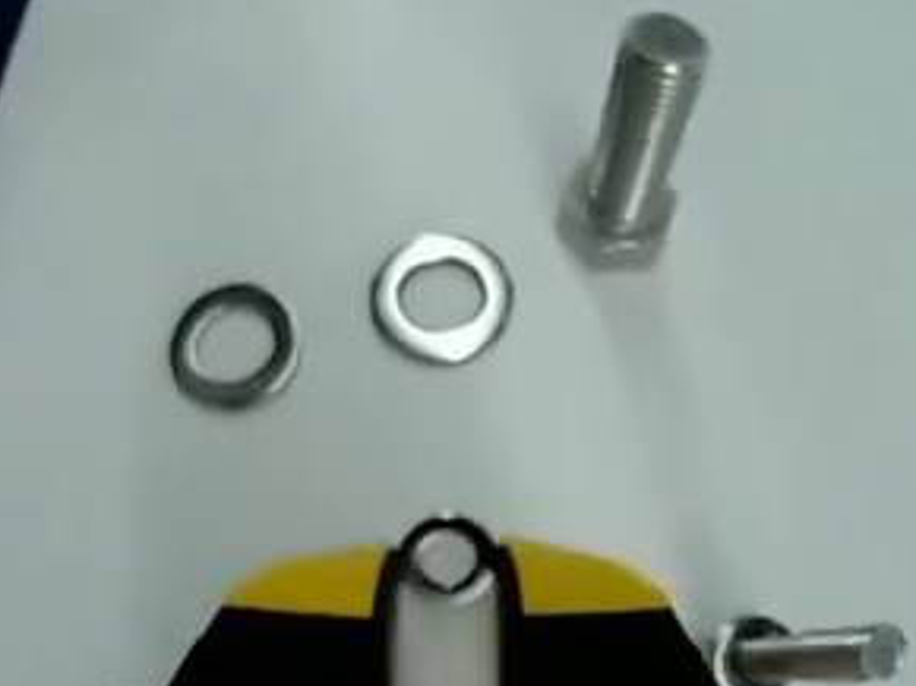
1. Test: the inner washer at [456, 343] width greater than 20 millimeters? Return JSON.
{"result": true}
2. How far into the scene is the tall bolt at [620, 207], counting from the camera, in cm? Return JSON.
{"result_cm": 16.0}
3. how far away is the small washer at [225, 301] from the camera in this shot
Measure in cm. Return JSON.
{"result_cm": 17.5}
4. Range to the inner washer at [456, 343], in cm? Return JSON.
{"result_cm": 16.4}
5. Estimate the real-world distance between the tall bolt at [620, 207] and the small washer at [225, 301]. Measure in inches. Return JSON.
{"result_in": 4.2}
